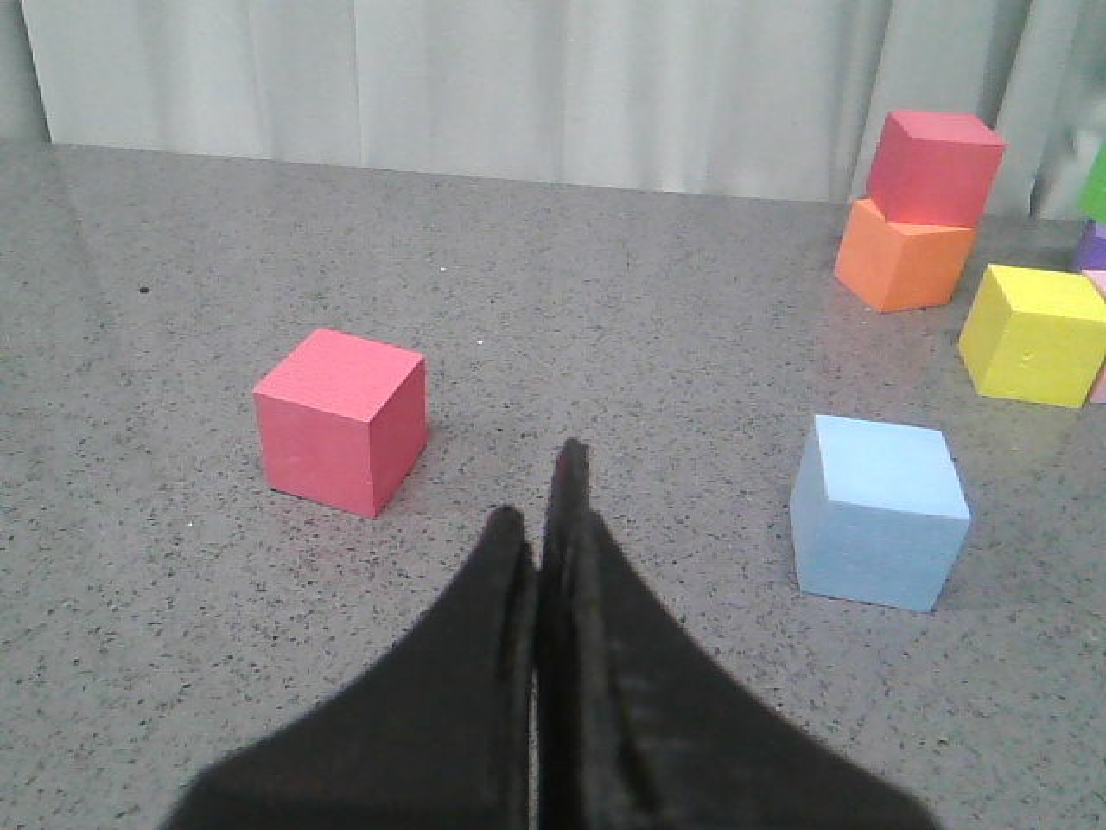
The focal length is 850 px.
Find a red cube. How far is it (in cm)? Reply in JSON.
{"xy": [343, 402], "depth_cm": 39.1}
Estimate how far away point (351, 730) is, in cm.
6.5
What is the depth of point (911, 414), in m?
0.511
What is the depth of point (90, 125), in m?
0.785
